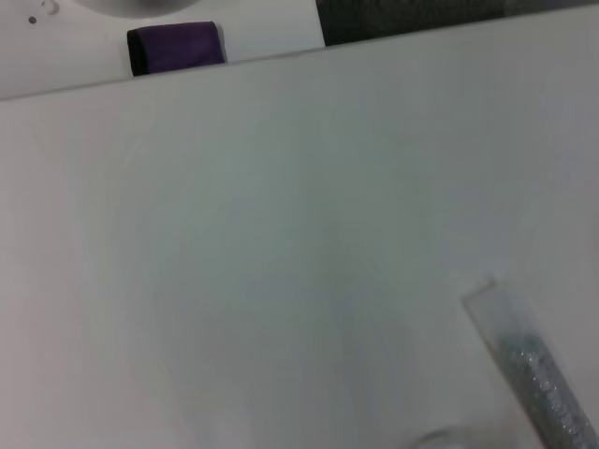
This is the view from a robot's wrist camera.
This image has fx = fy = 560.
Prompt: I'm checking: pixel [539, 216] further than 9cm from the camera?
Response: yes

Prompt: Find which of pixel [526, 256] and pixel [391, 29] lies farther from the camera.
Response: pixel [391, 29]

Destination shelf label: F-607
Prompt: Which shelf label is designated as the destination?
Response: Shelf F-607

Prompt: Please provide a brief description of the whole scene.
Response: A largely empty, pale, smooth surface fills most of the view. A narrow, clear item with sparkling silvery contents lies at the lower right, and part of a blurred, rounded object shows at the bottom edge. Beyond the upper edge of the surface are a small purple item, a dark strip and part of a rounded grey shape.

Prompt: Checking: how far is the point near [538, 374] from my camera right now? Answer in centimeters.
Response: about 17.9cm

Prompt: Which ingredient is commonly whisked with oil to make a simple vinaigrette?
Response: Vinegar

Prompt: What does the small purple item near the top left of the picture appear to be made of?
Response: Fabric, by its appearance

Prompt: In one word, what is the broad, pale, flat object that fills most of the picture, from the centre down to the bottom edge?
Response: Tabletop

